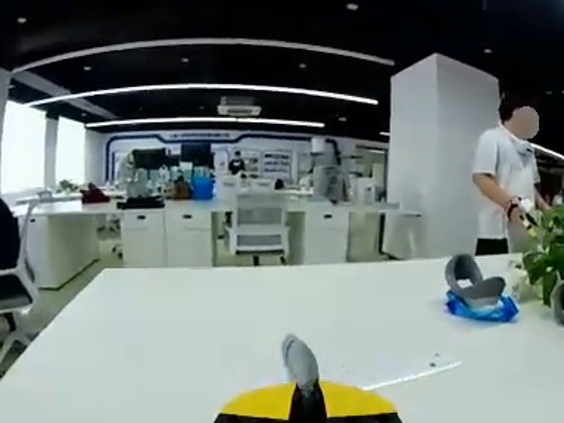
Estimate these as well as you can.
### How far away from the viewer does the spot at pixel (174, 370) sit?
approximately 40.2 cm

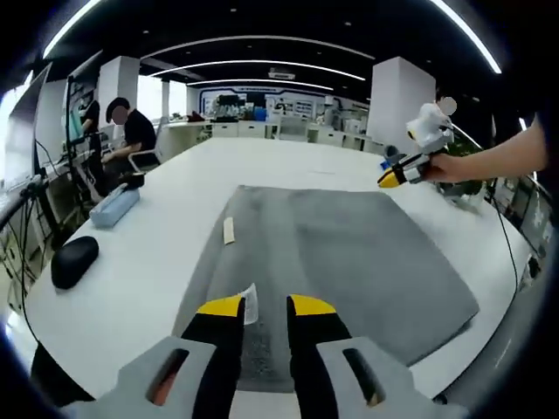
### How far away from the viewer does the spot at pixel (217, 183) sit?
approximately 39.9 cm

